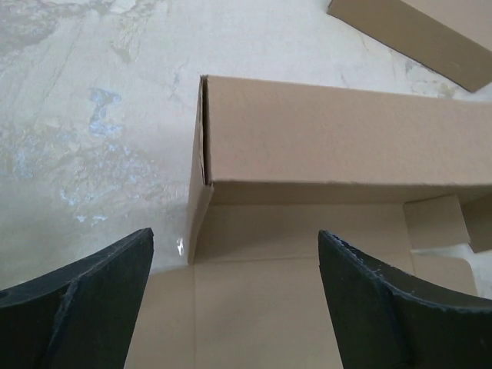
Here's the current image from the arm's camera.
**The box at 387,171 — how far ahead of the fingertips along the approach axis?**
About 2.4 cm.

**Going 48 cm along the direction the fingers point: short of the cardboard at 443,34 still?**
No.

**Gripper aimed at the box at 387,171, within 3.2 cm?**
No.

**Should the hand be moved left or right to match up with the cardboard at 443,34?**
For the cardboard at 443,34, it's right.

